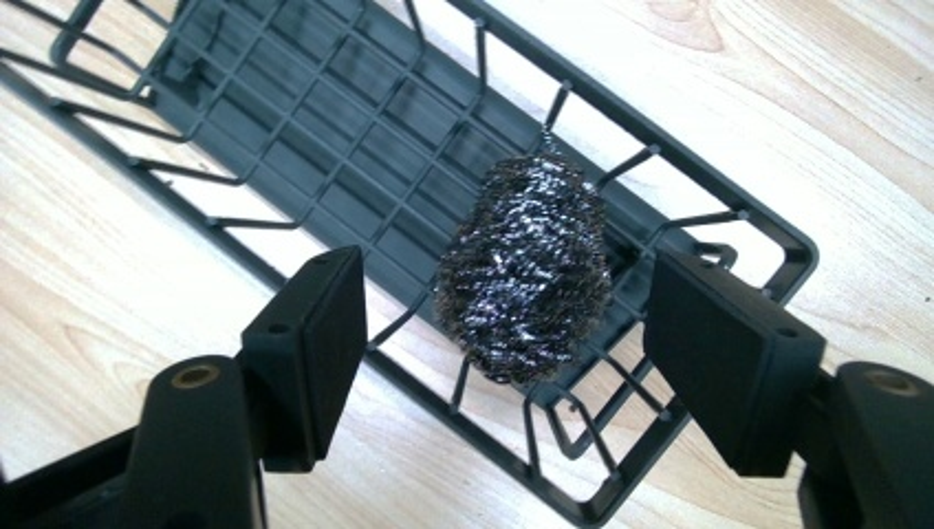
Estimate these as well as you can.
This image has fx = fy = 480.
Find the true width of the steel wool scourer at (525,270). Roughly is fine.
Answer:
0.06 m.
Tell me the distance from the viewpoint to the basket at (331,122). Roughly is fine.
Answer:
0.20 m.
